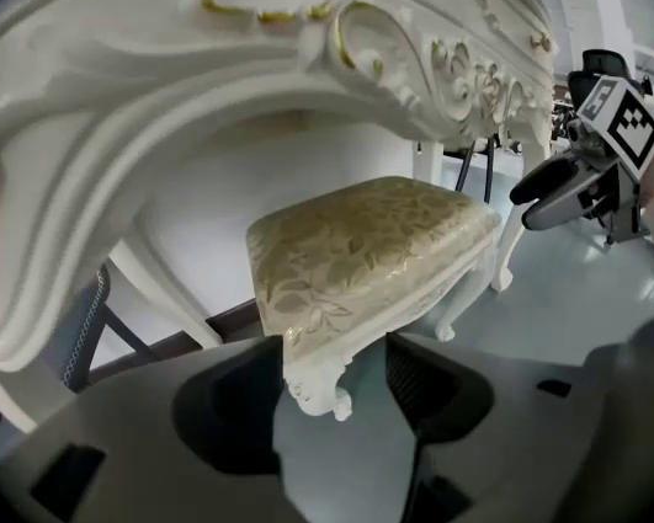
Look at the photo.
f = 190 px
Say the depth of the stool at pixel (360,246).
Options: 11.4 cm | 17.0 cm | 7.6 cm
17.0 cm
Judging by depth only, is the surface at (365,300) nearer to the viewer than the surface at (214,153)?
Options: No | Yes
Yes
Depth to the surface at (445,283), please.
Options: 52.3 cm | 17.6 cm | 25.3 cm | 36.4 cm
17.6 cm
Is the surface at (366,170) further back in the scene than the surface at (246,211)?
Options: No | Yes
Yes
